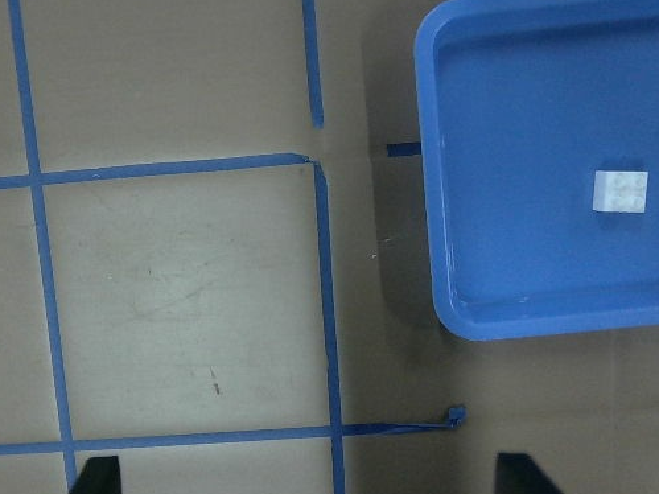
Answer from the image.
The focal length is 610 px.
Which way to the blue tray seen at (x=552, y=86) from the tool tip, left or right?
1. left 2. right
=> 2
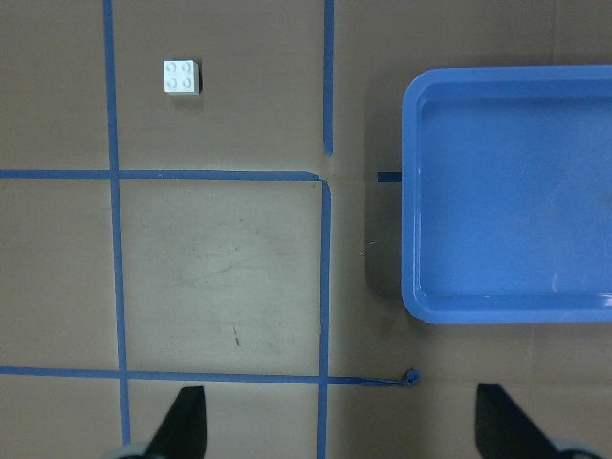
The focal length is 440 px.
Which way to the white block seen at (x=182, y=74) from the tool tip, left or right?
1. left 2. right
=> 1
